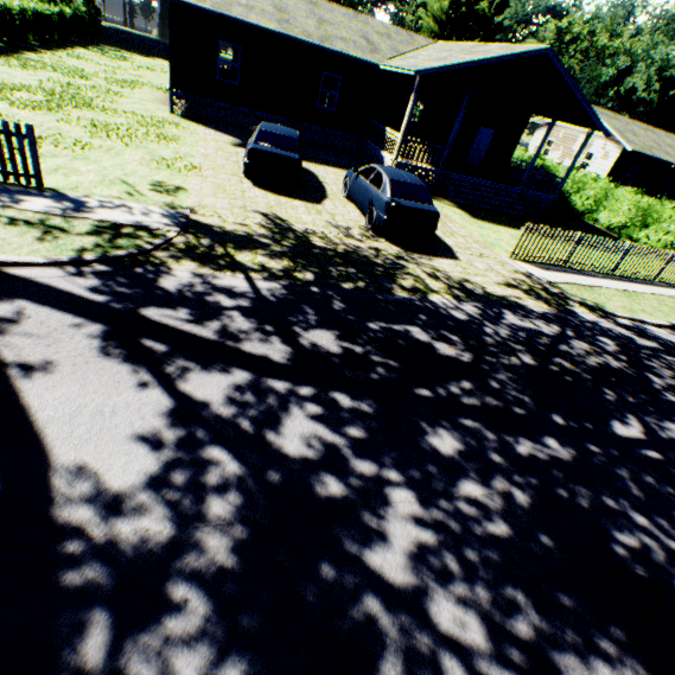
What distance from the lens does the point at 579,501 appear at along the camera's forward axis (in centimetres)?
496

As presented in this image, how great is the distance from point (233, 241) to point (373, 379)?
15.8ft

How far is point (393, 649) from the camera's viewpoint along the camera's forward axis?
3183 mm

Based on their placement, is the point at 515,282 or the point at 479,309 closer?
the point at 479,309

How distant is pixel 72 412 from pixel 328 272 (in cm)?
555

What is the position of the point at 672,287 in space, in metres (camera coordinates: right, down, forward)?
(13.28, -1.99, 14.94)

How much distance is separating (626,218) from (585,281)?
41.9 ft

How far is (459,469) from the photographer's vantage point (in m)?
4.89

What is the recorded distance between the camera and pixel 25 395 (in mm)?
4209

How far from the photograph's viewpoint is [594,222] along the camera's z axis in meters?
22.8

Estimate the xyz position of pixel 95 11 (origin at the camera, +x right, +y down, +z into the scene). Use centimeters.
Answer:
(-2455, -3311, 3800)

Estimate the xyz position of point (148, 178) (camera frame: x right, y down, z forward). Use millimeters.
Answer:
(-5297, -4471, 10605)

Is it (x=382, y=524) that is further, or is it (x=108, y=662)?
(x=382, y=524)

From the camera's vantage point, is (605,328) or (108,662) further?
(605,328)

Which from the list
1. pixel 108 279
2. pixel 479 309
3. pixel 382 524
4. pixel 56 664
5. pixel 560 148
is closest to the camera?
pixel 56 664

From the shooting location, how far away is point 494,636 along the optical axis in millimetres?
3443

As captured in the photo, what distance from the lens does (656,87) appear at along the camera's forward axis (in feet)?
139

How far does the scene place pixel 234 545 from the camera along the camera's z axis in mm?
3517

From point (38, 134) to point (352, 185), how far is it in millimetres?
9665

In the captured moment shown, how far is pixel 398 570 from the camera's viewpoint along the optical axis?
3700 millimetres

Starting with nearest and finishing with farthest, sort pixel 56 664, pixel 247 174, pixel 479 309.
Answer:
pixel 56 664, pixel 479 309, pixel 247 174

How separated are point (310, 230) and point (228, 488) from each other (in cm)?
790

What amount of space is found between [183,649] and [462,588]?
2.49 metres
